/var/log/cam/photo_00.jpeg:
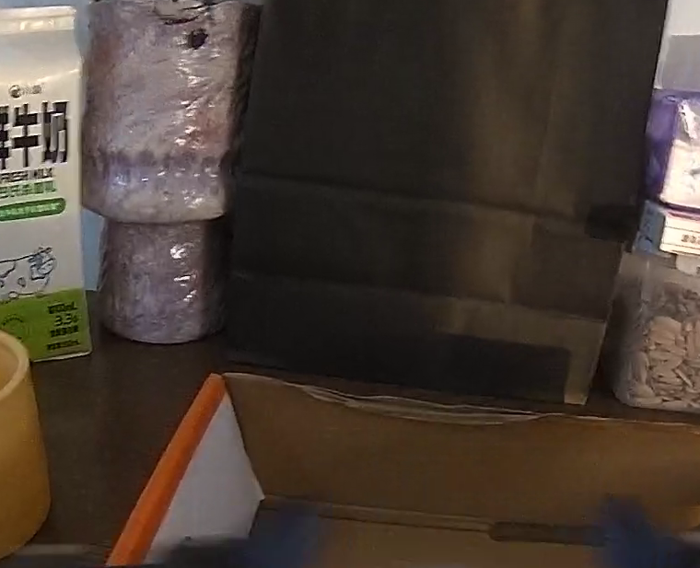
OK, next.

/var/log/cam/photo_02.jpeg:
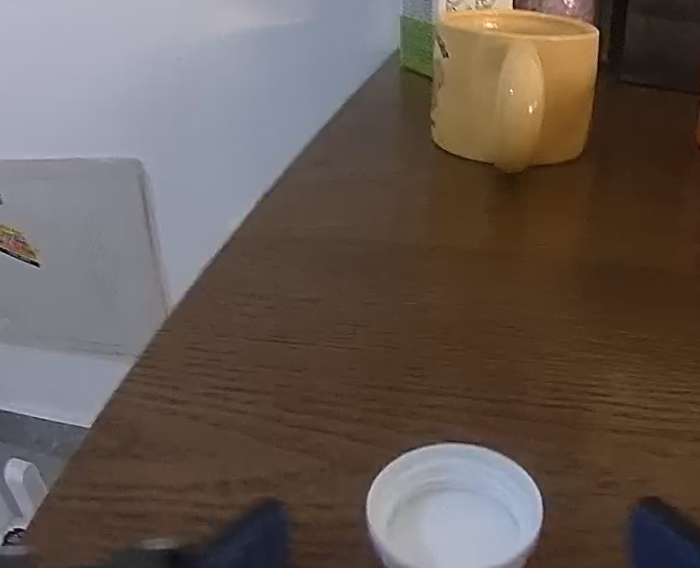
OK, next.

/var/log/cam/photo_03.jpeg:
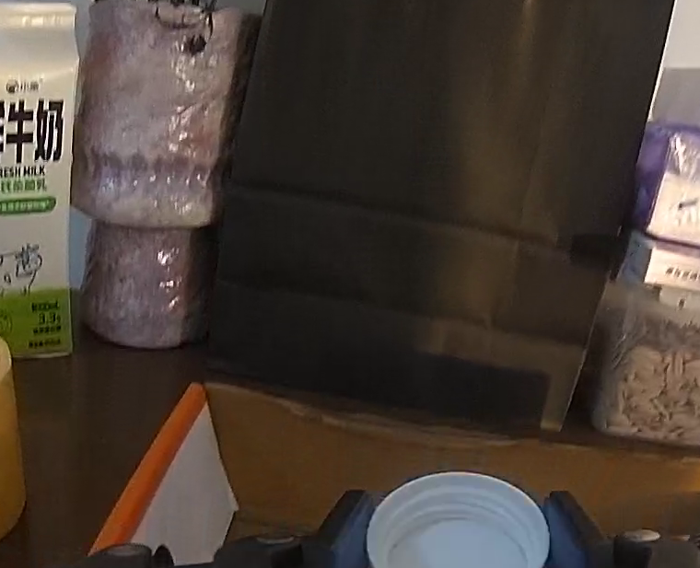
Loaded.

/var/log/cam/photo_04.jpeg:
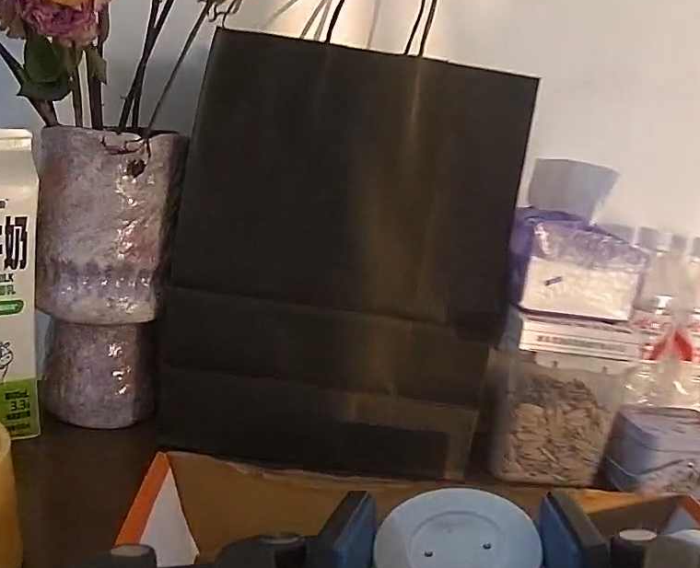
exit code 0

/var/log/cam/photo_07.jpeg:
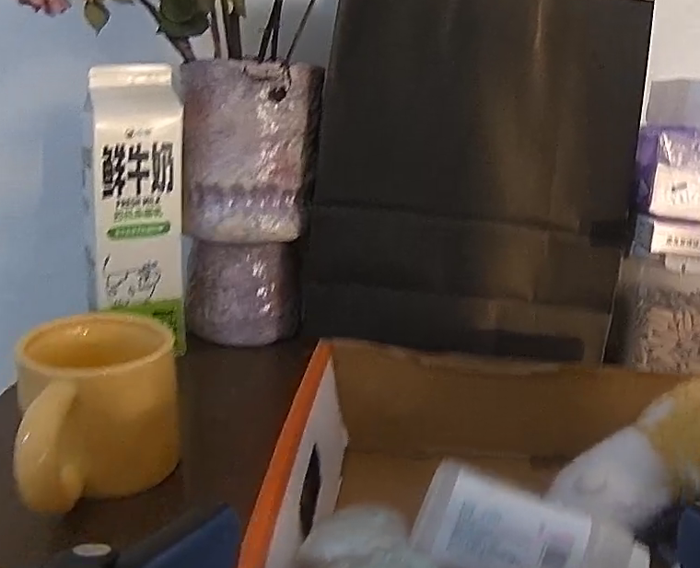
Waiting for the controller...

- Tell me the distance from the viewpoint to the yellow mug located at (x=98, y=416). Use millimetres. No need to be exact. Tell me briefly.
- Depth: 336 mm.
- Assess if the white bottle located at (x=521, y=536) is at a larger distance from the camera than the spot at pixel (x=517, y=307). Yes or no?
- no
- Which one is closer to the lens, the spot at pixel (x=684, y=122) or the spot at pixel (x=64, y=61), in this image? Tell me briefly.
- The spot at pixel (x=684, y=122).
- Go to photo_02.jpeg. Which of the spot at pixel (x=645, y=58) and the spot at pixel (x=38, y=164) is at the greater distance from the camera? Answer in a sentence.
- The spot at pixel (x=38, y=164) is deeper.
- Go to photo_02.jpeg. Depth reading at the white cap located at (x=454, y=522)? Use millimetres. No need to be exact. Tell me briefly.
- Depth: 150 mm.
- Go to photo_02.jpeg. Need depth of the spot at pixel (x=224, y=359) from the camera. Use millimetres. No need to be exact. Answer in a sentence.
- The camera is 235 mm from the spot at pixel (x=224, y=359).
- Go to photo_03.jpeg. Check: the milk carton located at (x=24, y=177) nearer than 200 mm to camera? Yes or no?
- no
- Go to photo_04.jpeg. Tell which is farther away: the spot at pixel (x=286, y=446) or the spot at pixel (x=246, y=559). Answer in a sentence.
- The spot at pixel (x=286, y=446) lies farther out.
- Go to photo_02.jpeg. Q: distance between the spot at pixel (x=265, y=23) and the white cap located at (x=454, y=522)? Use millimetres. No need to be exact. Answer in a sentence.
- I get 696 mm.
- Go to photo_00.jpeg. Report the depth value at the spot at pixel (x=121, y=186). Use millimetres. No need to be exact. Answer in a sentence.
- Its depth is about 437 mm.
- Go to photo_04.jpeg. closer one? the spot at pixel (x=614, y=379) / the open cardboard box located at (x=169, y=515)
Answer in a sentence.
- I'd say the open cardboard box located at (x=169, y=515).
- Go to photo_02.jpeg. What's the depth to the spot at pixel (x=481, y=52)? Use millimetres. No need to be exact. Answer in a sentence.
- It's 344 mm away.
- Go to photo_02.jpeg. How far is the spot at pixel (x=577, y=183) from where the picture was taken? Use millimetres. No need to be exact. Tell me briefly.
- Around 354 mm.
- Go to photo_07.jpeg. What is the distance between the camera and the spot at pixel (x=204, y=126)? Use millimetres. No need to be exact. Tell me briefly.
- Approximately 536 mm.
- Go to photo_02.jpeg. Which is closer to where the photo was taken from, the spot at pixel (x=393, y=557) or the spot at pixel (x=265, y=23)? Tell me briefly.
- The spot at pixel (x=393, y=557).
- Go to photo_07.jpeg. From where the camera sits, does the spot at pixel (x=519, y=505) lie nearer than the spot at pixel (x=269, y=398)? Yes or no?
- yes
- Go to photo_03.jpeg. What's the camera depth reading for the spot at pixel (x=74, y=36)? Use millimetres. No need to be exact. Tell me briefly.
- 404 mm.
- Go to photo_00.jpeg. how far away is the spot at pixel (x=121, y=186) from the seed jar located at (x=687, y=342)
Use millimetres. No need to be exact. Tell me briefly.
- Estimated: 398 mm.
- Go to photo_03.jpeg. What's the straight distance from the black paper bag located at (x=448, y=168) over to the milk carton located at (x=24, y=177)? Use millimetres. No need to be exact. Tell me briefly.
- 271 mm
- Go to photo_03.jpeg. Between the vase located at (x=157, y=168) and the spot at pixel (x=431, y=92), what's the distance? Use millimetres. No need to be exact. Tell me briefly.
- 182 mm or so.
